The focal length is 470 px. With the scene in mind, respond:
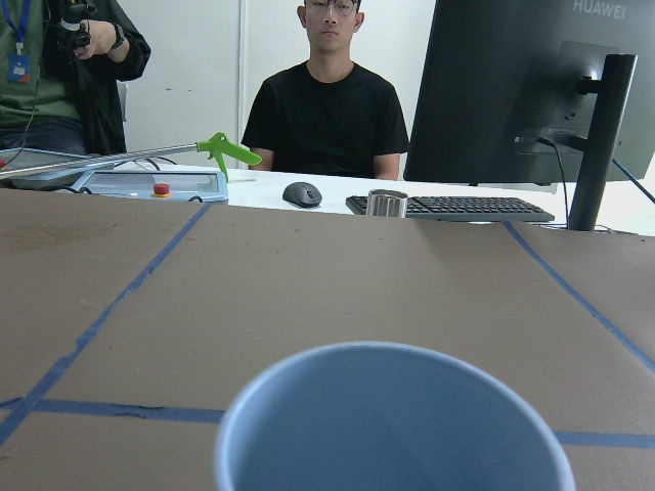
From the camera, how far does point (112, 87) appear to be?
1.65 metres

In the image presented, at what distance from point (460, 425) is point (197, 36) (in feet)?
8.34

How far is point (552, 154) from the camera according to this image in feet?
2.52

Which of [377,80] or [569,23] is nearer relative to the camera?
[569,23]

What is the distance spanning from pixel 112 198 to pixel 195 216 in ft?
0.43

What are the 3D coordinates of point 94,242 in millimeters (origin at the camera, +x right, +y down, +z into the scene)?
(-237, -1, 479)

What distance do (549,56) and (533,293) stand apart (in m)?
0.42

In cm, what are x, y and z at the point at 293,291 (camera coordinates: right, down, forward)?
(-3.1, 4.1, 41.1)

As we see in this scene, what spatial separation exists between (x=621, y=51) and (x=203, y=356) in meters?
0.78

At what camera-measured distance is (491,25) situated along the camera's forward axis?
63.9 centimetres

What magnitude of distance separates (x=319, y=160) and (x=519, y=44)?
886mm

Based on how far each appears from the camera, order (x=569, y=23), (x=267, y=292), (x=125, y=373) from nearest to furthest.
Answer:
(x=125, y=373) → (x=267, y=292) → (x=569, y=23)

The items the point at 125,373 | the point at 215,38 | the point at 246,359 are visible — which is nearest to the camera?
the point at 125,373

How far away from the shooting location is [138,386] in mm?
278

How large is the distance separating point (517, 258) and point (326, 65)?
1120 mm

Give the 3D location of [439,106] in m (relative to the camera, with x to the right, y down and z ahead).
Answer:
(0.156, -0.193, 0.666)

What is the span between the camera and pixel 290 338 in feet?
1.11

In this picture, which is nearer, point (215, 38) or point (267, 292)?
point (267, 292)

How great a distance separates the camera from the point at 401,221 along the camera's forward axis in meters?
0.62

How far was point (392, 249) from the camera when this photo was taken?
526mm

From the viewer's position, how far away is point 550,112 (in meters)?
0.73

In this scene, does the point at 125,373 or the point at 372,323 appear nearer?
the point at 125,373

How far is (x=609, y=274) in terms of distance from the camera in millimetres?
502
